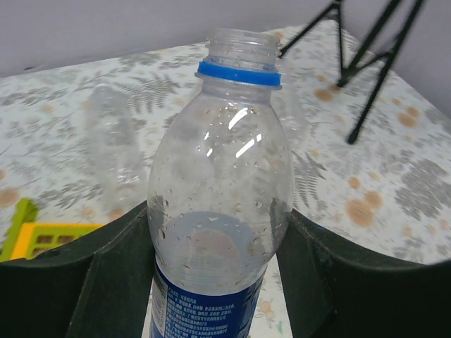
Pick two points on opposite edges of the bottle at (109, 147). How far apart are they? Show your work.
Physical span ≈ 7.0 cm
Edges: (90, 153), (136, 141)
Span in pixels = √((136 - 90)² + (153 - 141)²) = 48 px
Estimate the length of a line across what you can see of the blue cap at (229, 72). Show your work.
Physical span ≈ 3.2 cm
Edges: (198, 67), (280, 80)
Span in pixels = √((280 - 198)² + (80 - 67)²) = 83 px
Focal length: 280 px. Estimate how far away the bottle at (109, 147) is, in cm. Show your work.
Depth = focal length × physical span / span in pixels = 280 × 7.0 / 48 = 40.8 cm
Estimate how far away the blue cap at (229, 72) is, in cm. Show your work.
Depth = focal length × physical span / span in pixels = 280 × 3.2 / 83 = 10.8 cm
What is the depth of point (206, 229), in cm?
10.3
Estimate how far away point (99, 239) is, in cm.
8.8
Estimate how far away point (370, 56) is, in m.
0.687
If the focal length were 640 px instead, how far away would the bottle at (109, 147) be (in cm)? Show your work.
Depth = focal length × physical span / span in pixels = 640 × 7.0 / 48 = 93.3 cm
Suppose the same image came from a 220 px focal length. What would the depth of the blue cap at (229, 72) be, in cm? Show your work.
Depth = focal length × physical span / span in pixels = 220 × 3.2 / 83 = 8.5 cm
